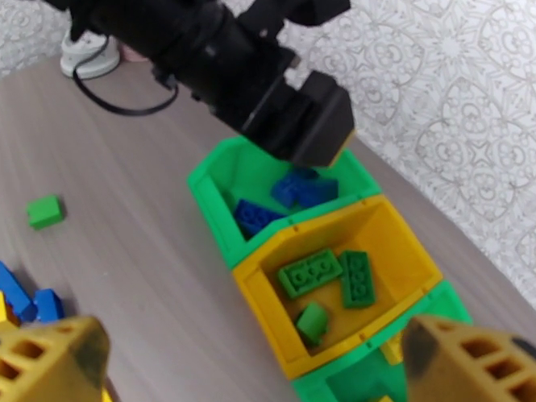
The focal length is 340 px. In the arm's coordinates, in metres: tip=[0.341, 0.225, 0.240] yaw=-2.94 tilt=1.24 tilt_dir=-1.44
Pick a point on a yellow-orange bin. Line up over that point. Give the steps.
Yellow-orange bin: at (391, 238)
Where the gripper would land: (213, 399)
Gap right in the picture ≈ 0.179 m
Gap up in the picture ≈ 0.161 m
Picture right, in the arm's axes = (cos(yaw), sin(yaw)) = (cos(-2.94), sin(-2.94)) = (-0.980, -0.200)
Picture up, in the arm's axes = (-sin(yaw), cos(yaw)) = (0.200, -0.980)
Move = gap right × picture right + gap up × picture up = 0.179 × (-0.980, -0.200) + 0.161 × (0.200, -0.980) = (-0.143, -0.194) m
Target = tip + move = (0.341, 0.225) + (-0.143, -0.194) = (0.198, 0.031) m
Distance to move = √((-0.143)² + (-0.194)²) = 0.241 m
Lined up before moving (within 0.02 m)? 0.241 ≥ 0.02, so no
